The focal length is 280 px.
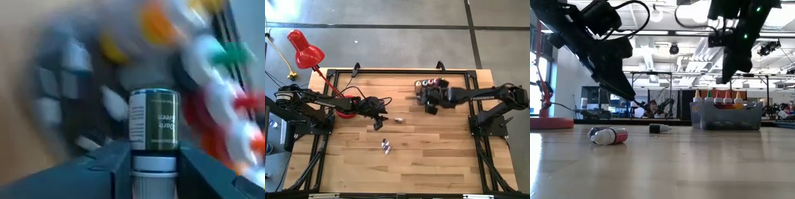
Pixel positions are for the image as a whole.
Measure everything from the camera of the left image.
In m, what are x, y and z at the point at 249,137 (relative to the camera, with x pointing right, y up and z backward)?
(0.084, -0.028, -0.204)

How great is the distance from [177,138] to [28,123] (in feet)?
0.49

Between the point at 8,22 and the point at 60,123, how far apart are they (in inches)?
3.34

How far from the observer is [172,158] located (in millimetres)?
94

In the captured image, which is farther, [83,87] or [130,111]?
[83,87]

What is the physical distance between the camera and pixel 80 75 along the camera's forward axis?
8.80 inches

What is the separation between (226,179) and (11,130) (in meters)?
0.17

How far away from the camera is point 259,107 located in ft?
0.63

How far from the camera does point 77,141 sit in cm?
22.2

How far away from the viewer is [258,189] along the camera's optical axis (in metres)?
0.07

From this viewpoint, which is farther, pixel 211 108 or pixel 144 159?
pixel 211 108

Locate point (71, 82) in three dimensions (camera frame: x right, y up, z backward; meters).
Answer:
(-0.047, 0.013, -0.216)

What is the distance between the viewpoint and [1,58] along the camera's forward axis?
8.11 inches

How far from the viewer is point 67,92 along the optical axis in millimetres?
215

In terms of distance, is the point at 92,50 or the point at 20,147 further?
the point at 92,50

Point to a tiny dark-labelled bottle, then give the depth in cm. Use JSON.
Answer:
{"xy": [155, 118], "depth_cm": 9.5}

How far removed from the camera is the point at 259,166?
0.21 m

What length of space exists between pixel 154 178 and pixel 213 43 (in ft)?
0.41
